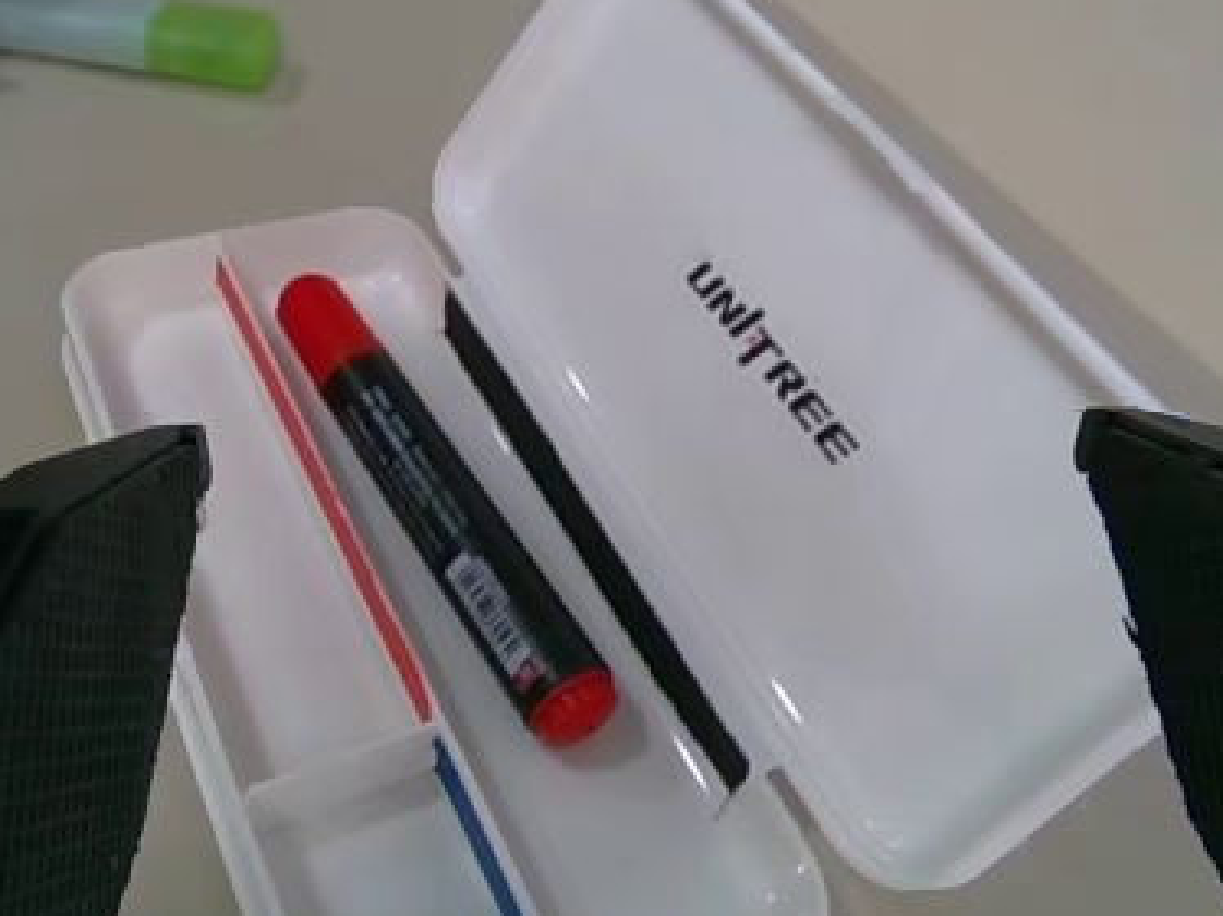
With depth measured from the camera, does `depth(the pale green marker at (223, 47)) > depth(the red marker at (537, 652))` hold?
Yes.
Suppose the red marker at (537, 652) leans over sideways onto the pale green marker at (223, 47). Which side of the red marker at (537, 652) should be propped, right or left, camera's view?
Left.
